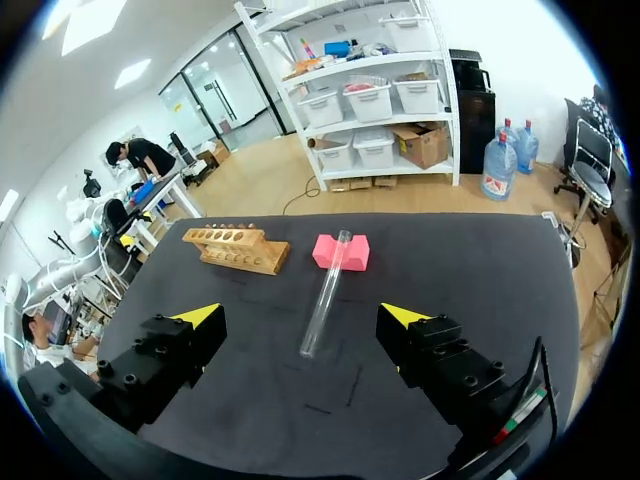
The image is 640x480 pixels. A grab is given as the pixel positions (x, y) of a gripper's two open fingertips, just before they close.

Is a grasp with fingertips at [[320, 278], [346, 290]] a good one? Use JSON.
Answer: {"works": true}

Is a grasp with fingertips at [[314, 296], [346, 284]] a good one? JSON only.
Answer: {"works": true}

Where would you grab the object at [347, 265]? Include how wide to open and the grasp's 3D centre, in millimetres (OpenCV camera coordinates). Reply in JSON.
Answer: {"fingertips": [[314, 264], [368, 266]], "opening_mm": 90, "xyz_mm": [53, 52, 329]}

